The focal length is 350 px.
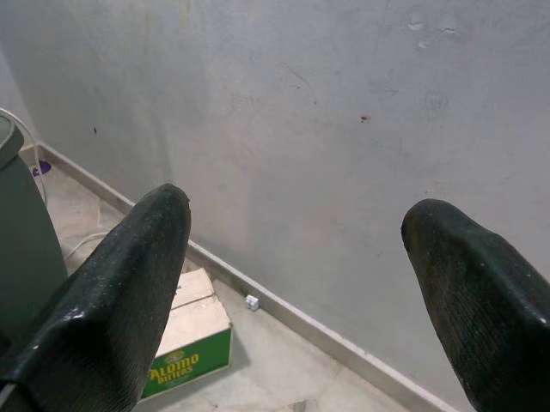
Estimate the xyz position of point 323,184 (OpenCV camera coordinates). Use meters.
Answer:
(0.091, -0.031, 0.659)

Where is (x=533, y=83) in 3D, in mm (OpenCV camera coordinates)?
(298, -136, 402)

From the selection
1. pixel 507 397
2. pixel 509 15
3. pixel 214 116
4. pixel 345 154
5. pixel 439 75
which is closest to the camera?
pixel 507 397

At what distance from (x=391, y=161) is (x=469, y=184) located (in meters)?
0.116

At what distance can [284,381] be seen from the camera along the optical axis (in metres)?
0.845

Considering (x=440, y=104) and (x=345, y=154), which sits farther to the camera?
(x=345, y=154)

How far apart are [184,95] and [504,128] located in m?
0.609

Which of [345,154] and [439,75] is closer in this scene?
[439,75]

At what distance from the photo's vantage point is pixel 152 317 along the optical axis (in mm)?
73

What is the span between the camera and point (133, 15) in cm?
73.7

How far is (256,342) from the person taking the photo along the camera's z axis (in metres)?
0.912

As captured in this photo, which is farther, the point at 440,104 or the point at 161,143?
the point at 161,143

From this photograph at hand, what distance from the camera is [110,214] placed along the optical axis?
3.883 feet

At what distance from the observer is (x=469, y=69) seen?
0.432 meters

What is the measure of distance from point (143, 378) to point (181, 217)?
3.8cm

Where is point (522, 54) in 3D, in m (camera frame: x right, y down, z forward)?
(0.281, -0.167, 0.396)

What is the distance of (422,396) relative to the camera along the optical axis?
76.6cm

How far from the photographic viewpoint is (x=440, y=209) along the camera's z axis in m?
0.089

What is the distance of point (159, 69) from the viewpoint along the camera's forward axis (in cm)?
77.5

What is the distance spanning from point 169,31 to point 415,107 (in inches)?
19.89

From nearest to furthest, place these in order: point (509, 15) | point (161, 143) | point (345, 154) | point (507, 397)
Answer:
point (507, 397) < point (509, 15) < point (345, 154) < point (161, 143)

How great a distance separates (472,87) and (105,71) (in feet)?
2.743

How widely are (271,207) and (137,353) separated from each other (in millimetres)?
709
